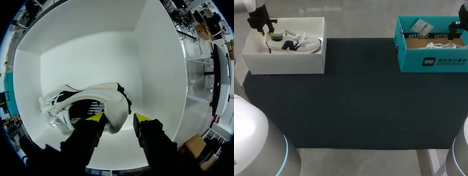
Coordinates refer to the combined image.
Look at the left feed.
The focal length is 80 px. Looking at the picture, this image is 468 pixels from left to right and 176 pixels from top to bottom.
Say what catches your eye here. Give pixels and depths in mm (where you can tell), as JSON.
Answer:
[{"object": "sneaker", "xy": [90, 100]}, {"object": "white shoebox", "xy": [101, 53], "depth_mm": 192}]

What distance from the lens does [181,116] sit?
0.071 m

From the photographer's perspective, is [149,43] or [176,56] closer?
[176,56]

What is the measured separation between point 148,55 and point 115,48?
8.9 centimetres

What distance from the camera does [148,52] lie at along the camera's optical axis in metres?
0.143

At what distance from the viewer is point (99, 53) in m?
0.192

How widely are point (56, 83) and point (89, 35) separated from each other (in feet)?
0.595

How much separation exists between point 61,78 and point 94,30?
0.173 metres

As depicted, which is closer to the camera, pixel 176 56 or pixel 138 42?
pixel 176 56

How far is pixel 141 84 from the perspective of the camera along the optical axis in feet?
0.661

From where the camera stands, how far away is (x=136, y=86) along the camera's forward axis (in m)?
0.203

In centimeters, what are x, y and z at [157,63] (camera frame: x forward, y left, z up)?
(12.0, -6.9, 4.2)

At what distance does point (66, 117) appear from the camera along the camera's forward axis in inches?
4.34

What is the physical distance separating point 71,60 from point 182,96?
0.262 metres

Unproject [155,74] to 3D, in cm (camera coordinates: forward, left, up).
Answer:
(13.1, -7.1, 2.3)

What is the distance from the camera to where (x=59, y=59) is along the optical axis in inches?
7.62

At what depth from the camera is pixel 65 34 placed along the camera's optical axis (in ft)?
0.482

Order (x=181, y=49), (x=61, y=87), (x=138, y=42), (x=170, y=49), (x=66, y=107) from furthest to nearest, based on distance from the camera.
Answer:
(x=61, y=87)
(x=138, y=42)
(x=66, y=107)
(x=170, y=49)
(x=181, y=49)
